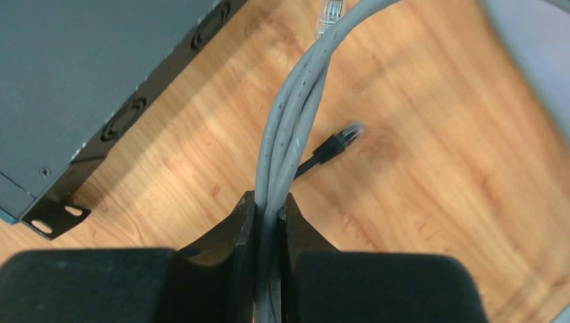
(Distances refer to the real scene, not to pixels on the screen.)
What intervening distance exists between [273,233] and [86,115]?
0.404 feet

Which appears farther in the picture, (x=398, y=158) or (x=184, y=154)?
(x=398, y=158)

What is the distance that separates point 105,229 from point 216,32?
0.160 meters

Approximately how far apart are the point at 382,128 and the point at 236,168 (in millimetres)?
118

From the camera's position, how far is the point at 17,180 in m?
0.154

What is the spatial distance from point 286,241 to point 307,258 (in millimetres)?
52

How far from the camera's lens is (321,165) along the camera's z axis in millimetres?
223

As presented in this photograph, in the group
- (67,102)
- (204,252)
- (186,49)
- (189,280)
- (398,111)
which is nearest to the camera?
(189,280)

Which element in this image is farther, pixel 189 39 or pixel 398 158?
pixel 398 158

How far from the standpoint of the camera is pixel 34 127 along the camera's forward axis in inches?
6.02

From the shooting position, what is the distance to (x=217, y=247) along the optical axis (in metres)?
0.078

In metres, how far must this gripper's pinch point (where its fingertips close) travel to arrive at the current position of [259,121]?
0.081

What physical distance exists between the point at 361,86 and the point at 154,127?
0.156 m

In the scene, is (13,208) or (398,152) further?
(398,152)

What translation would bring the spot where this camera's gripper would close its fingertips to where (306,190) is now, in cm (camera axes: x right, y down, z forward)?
(2.5, 0.4, 7.4)

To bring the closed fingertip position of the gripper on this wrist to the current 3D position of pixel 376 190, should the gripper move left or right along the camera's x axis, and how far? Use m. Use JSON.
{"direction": "right", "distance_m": 0.082}

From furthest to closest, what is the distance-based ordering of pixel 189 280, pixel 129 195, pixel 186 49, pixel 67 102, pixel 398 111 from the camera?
1. pixel 398 111
2. pixel 129 195
3. pixel 186 49
4. pixel 67 102
5. pixel 189 280

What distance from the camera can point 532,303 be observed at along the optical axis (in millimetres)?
266

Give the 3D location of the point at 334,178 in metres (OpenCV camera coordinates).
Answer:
(0.041, 0.015, 0.226)

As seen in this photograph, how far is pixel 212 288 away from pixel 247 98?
174 mm

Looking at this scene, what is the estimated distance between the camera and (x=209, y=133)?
0.209 metres

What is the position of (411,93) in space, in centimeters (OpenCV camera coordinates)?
(10.3, -5.3, 22.9)

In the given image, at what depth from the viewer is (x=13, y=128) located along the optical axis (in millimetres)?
152

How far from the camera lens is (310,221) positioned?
0.226m

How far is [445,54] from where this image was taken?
0.230 m

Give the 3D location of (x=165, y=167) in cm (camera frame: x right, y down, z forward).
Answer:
(-8.4, 0.5, 20.6)

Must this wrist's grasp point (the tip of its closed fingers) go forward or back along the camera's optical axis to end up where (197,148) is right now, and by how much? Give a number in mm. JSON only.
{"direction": "forward", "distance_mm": 60}
